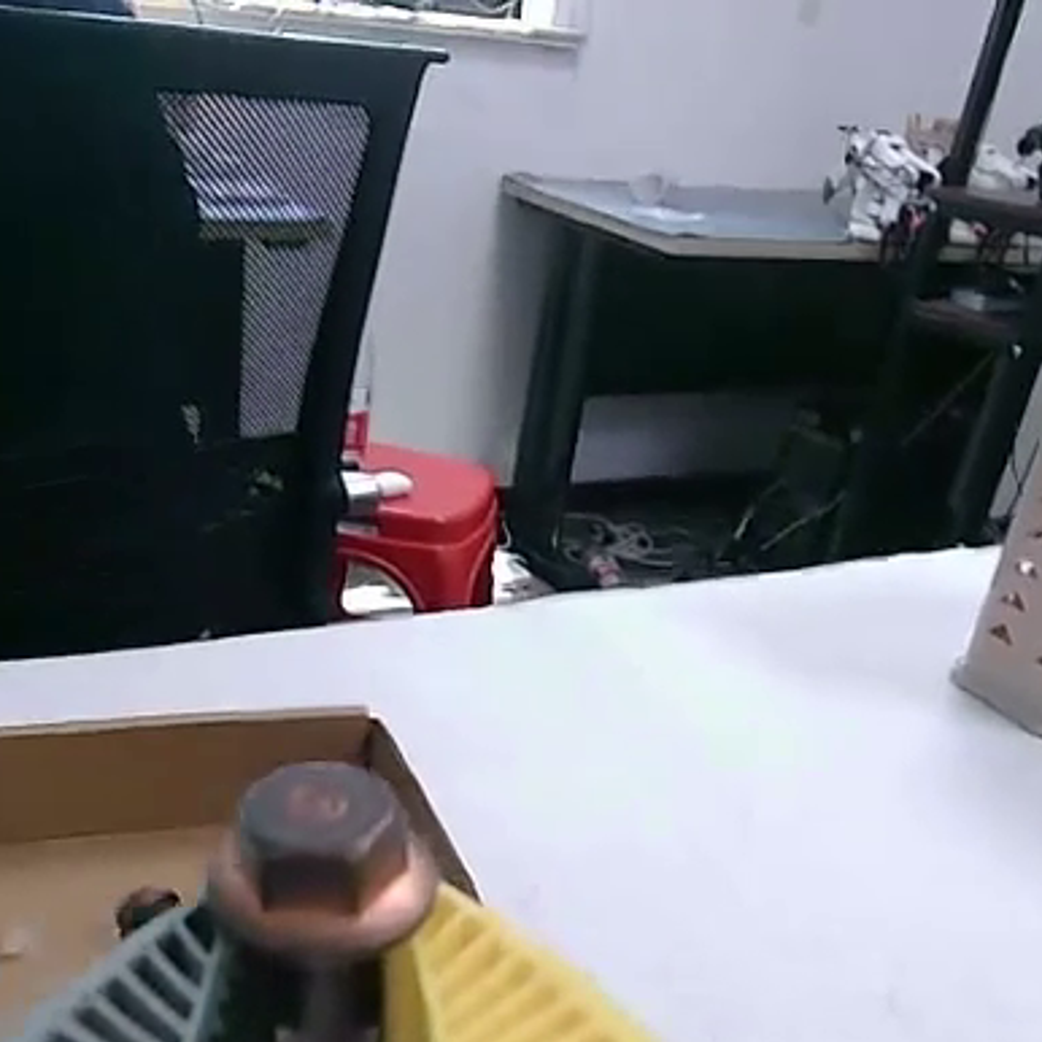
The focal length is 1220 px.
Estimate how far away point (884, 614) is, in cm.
74.9
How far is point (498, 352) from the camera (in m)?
2.262
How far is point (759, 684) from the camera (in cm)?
61.7
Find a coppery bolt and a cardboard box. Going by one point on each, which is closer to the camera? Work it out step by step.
Coppery bolt: at (325, 835), depth ≈ 11.1 cm
Cardboard box: at (6, 838), depth ≈ 40.1 cm
Comparison: 11.1 < 40.1
Answer: coppery bolt
